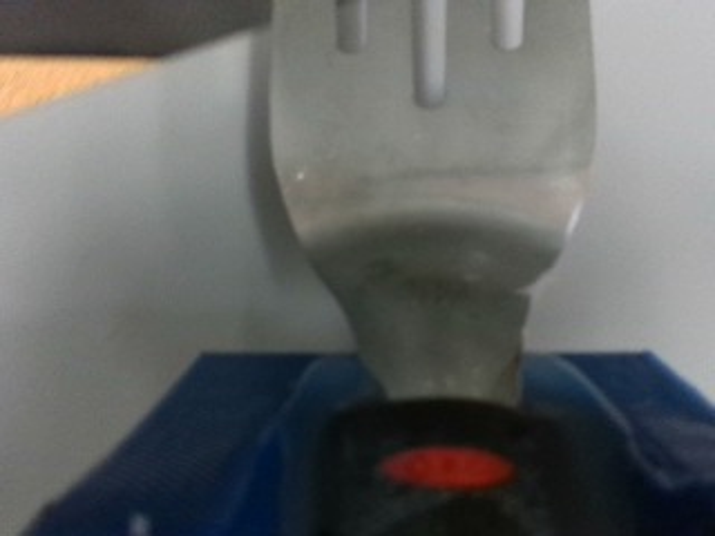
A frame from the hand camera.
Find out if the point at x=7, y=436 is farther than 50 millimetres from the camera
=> yes
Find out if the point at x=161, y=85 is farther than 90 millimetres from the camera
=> yes
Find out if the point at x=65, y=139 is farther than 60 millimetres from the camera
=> yes
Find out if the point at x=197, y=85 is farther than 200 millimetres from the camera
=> no
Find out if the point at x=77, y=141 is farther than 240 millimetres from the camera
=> no
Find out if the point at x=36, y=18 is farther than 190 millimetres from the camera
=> yes
